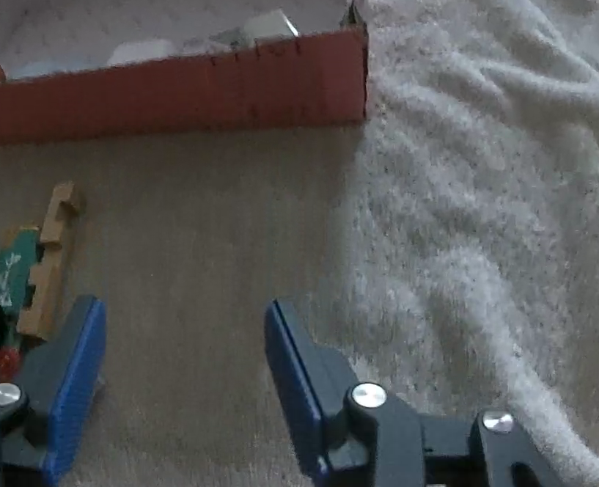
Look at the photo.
**Question:** Pixel (177, 393) and pixel (293, 419): which one is nearer to the camera?
**Answer:** pixel (293, 419)

**Question:** Pixel (264, 260) and pixel (153, 402): which one is nearer to the camera?
**Answer:** pixel (153, 402)

**Question:** Pixel (356, 474) and pixel (465, 256): which one is nearer to the camera?
**Answer:** pixel (356, 474)

**Question:** What's the z-distance of pixel (93, 480) from the camera, in inches? Digits only.
**Answer:** 5.4

**Question:** Determine the distance from pixel (153, 402) to pixel (93, 480). I need it in inches. Digits only.
**Answer:** 1.6

